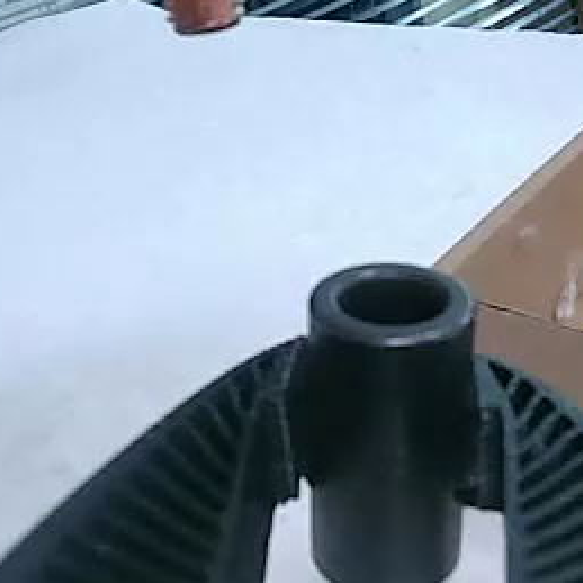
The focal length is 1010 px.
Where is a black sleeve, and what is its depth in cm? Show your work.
Position in the image: (388, 422)
Edges: (291, 432), (478, 432)
Apparent size = 478 - 291 = 187 px
Physical size ≈ 2.2 cm
Distance = focal length · physical size / apparent size = 1010 · 2.2 / 187 = 11.9 cm
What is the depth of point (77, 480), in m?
0.258
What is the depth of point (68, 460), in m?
0.266
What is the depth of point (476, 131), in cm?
42.7
